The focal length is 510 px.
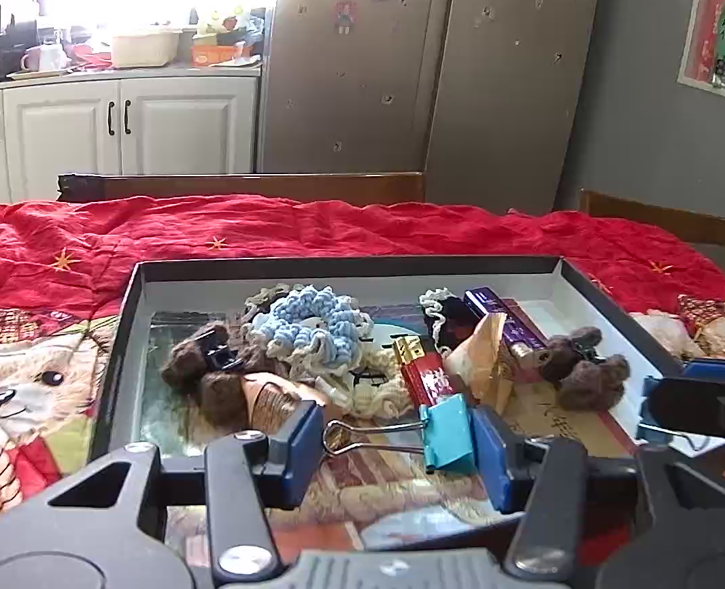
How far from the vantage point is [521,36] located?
124.8 cm

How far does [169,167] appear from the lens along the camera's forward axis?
5.201 ft

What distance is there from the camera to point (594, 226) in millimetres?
571

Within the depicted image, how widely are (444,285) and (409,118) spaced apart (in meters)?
1.062

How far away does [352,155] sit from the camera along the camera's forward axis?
133.9 cm

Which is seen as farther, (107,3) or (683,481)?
(107,3)

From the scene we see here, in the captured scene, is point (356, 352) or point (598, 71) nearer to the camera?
point (356, 352)

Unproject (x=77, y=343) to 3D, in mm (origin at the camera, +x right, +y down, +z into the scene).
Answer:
(-185, 31, 290)

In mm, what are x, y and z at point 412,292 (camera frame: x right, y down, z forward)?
(36, -1, 361)

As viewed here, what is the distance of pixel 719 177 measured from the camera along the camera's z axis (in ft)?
3.200

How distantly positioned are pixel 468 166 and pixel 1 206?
1236 mm

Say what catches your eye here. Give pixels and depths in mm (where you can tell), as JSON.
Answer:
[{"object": "light blue binder clip", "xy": [452, 431]}, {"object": "shallow black tray", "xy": [119, 350], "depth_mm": 243}, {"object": "tall steel refrigerator", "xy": [441, 30], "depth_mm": 1206}, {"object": "red packet", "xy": [428, 380], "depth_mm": 260}]

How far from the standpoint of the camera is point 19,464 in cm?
20.4

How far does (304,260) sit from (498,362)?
0.486ft

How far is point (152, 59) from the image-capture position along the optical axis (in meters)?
1.485

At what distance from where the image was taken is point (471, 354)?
0.267 metres

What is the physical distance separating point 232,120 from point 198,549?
5.151 ft
